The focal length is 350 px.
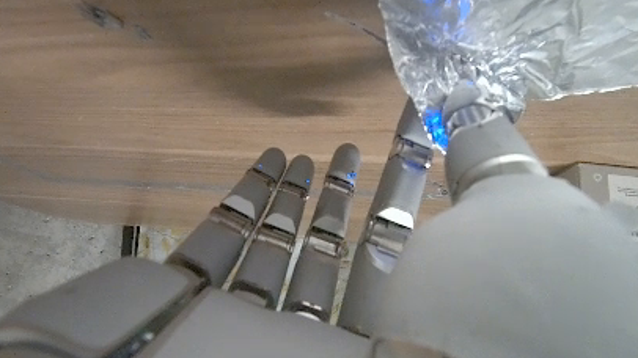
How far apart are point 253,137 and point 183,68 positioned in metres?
0.071

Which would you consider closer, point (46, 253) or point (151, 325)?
point (151, 325)

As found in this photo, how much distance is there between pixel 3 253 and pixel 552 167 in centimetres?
74.8

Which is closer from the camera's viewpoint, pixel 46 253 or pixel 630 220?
pixel 630 220

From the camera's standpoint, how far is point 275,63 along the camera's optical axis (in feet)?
0.560

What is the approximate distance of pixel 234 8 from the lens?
14.4cm

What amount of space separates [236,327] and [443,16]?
98 millimetres

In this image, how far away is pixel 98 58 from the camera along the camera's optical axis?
184 millimetres

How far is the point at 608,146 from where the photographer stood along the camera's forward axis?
20.3cm

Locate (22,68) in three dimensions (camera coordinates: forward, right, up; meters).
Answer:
(0.200, -0.157, 0.053)

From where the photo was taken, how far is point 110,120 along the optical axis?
0.815ft

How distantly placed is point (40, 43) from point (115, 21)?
2.01 inches

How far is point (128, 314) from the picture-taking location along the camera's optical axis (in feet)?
0.209

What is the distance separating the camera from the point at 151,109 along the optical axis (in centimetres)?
22.7

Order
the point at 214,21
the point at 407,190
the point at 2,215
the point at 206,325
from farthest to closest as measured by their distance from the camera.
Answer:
1. the point at 2,215
2. the point at 214,21
3. the point at 407,190
4. the point at 206,325

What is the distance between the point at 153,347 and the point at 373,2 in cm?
12.2

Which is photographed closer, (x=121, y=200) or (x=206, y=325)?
(x=206, y=325)

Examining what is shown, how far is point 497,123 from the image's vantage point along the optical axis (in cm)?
9.9

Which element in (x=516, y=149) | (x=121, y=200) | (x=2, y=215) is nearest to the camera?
(x=516, y=149)

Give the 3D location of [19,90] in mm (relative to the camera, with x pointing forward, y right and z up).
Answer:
(224, -178, 47)

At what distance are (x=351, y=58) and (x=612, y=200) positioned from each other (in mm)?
190

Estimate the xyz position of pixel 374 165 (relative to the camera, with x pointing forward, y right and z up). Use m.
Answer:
(0.268, 0.043, 0.008)

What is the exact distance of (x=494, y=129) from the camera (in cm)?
9.7
